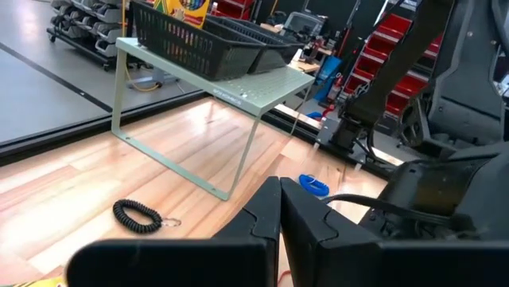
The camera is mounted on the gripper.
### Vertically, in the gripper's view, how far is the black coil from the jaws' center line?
4.4 in down.

